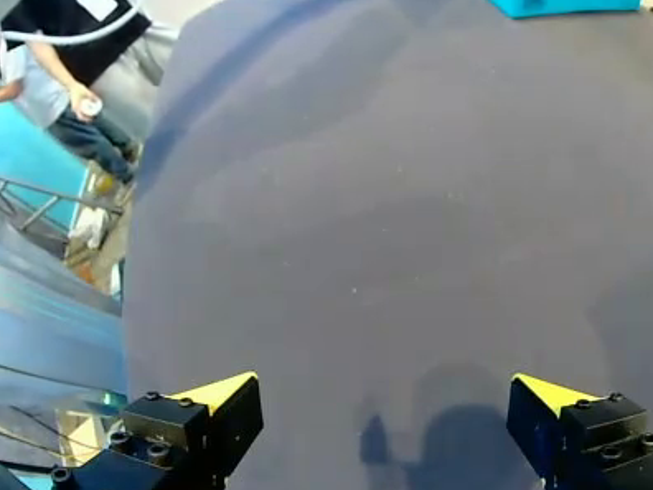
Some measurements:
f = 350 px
(1) Need depth of point column 487, row 86 from the camera.
Solution: 34.9 centimetres
(2) How much farther away does point column 393, row 37 sit than point column 140, row 391?
Solution: 9.6 centimetres
(3) Quick one: depth of point column 558, row 251?
Solution: 25.3 centimetres
